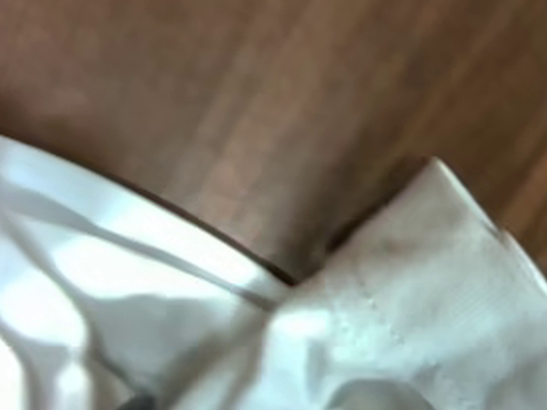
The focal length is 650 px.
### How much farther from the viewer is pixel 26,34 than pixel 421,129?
0.022 meters.

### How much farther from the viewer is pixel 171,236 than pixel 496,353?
0.020 meters.

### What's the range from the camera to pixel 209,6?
0.103 meters.

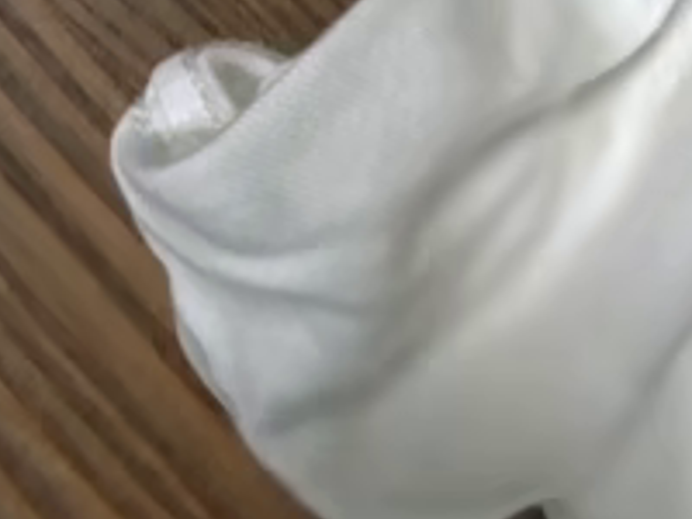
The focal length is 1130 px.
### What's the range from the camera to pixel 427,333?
0.127 meters.

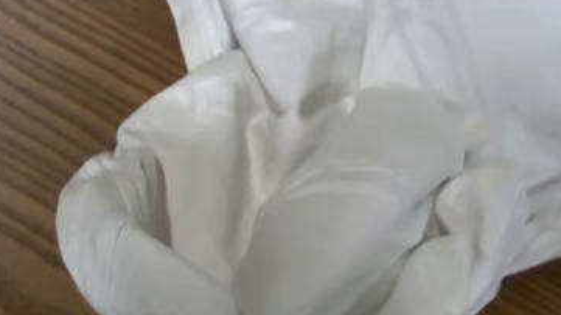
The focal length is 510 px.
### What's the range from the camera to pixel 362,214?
0.237 meters.

